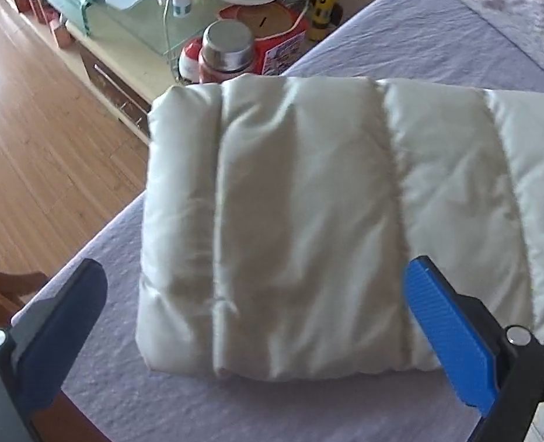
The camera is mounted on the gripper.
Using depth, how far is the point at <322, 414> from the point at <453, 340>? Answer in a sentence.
Measured point to point, the point at <322, 414> and the point at <453, 340> are 10.1 cm apart.
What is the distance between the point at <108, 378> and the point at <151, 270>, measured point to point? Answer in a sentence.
The distance separating the point at <108, 378> and the point at <151, 270> is roughly 6.4 cm.
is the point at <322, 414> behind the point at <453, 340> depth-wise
yes
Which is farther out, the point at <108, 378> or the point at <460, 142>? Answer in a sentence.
When the point at <108, 378> and the point at <460, 142> are compared by camera distance, the farther is the point at <460, 142>.
